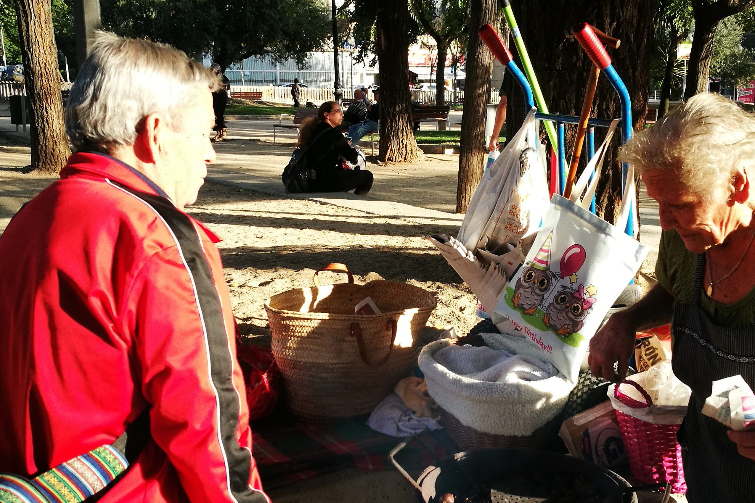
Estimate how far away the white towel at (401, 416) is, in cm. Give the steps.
Endpoints: (387, 395), (439, 428)
Real size ≈ 22.0 cm
Apparent size = √((439 − 387)² + (428 − 395)²) = 62 px
Focal length ≈ 900 px
Depth = focal length × real size / apparent size = 900 × 22.0 / 62 = 319.4 cm
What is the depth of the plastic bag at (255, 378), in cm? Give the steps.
Endpoints: (237, 336), (254, 420)
Real size ≈ 31.3 cm
Apparent size = √((254 − 237)² + (420 − 336)²) = 86 px
Depth = focal length × real size / apparent size = 900 × 31.3 / 86 = 327.6 cm
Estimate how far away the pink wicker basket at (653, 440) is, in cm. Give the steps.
Endpoints: (630, 379), (657, 483)
Real size ≈ 33.2 cm
Apparent size = √((657 − 630)² + (483 − 379)²) = 107 px
Depth = focal length × real size / apparent size = 900 × 33.2 / 107 = 279.3 cm
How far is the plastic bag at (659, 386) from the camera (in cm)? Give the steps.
Endpoints: (619, 389), (690, 390)
Real size ≈ 22.2 cm
Apparent size = √((690 − 619)² + (390 − 389)²) = 71 px
Depth = focal length × real size / apparent size = 900 × 22.2 / 71 = 281.4 cm
